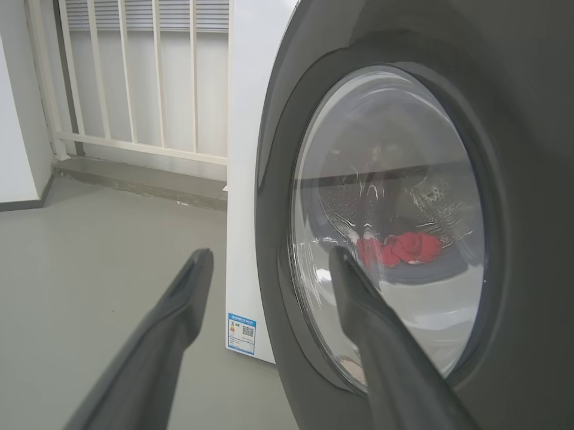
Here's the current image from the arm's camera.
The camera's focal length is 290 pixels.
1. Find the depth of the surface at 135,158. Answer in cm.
172.7 centimeters.
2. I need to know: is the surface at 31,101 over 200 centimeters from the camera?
No.
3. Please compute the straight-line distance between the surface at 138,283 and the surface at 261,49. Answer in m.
0.809 meters.
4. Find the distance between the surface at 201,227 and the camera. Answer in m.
1.303 meters.
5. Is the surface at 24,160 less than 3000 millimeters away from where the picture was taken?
Yes.
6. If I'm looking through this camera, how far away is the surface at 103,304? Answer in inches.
31.7 inches.
